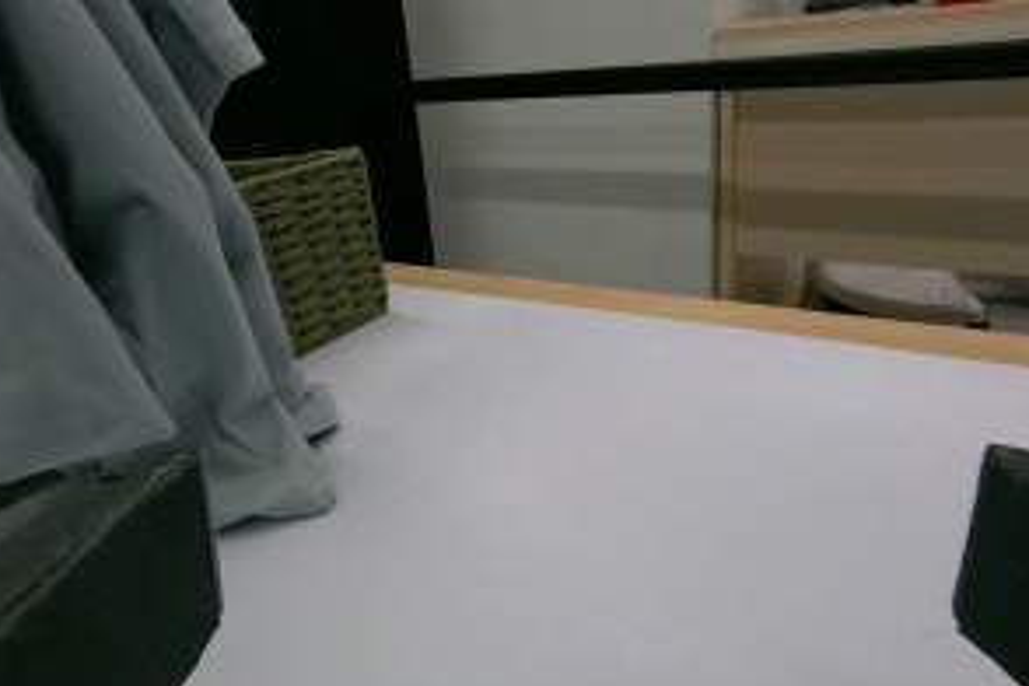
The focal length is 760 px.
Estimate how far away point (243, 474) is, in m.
0.342
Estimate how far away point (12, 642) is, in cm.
6.1
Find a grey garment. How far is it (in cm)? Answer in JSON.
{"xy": [26, 306], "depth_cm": 26.3}
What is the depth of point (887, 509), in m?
0.305
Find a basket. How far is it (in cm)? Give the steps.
Pixel: (302, 190)
Edge pixels: (294, 158), (354, 325)
Size in pixels = sqrt((354 - 294)^2 + (325 - 158)^2) = 177 px
Physical size ≈ 11.9 cm
Depth = focal length * physical size / size in pixels = 760 * 11.9 / 177 = 51.1 cm
